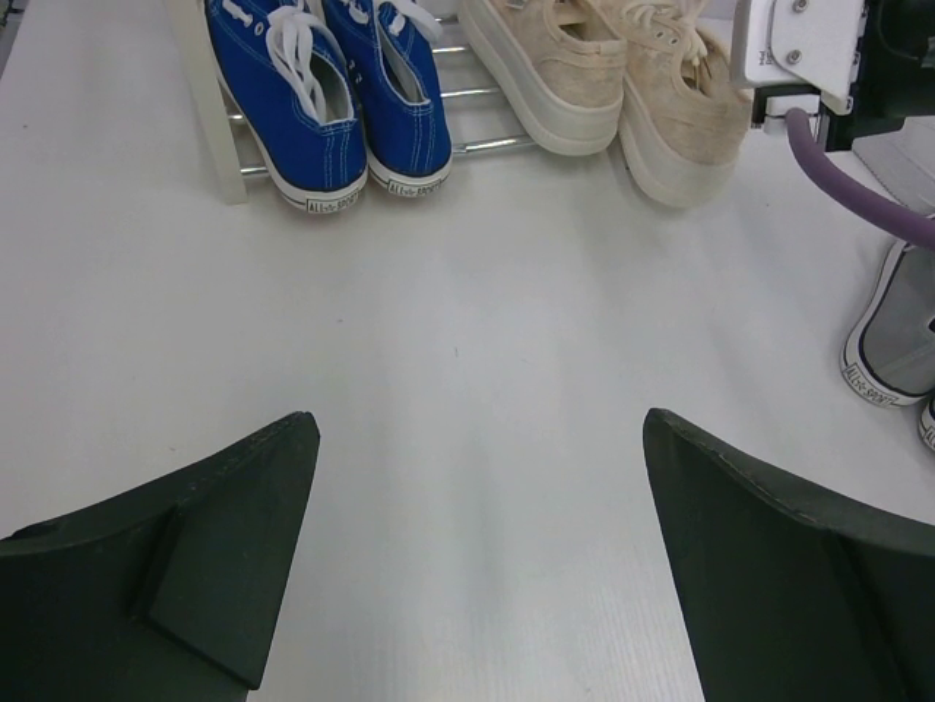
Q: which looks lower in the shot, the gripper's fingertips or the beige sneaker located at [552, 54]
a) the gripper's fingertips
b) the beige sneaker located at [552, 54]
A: a
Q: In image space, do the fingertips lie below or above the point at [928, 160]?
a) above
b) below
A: b
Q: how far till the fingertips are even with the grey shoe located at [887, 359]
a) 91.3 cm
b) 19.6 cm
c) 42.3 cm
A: b
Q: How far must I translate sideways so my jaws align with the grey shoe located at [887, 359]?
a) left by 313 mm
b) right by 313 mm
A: b
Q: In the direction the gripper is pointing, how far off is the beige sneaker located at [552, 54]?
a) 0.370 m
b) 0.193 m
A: a
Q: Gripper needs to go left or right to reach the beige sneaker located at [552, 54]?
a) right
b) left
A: a
